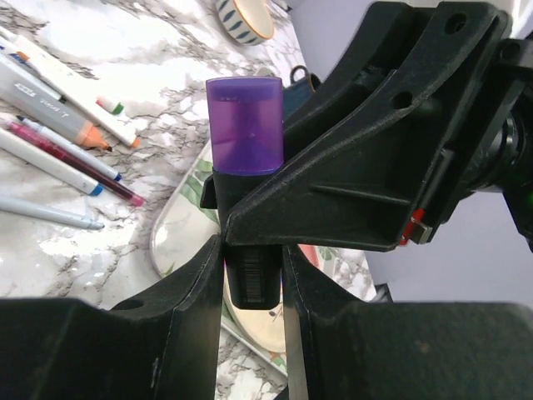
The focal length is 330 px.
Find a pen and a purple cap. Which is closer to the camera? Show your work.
Pen: pixel (10, 204), depth: about 22.4 cm
Purple cap: pixel (245, 104), depth: about 10.6 cm
Compare the depths: 10.6 < 22.4
Closer: purple cap
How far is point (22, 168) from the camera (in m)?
0.241
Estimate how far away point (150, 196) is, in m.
0.326
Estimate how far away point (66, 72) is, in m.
0.278
